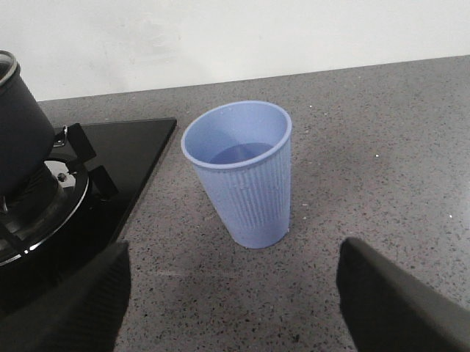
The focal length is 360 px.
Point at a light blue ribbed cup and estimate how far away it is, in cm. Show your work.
Position in the image: (236, 146)
Edges: (234, 239), (237, 102)
Size in the image = sqrt((237 - 234)^2 + (239 - 102)^2) = 137 px
Real size ≈ 11.6 cm
Depth = focal length * real size / size in the image = 360 * 11.6 / 137 = 30.5 cm
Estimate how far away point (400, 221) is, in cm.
30.3
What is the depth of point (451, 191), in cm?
31.6
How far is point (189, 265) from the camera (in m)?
0.31
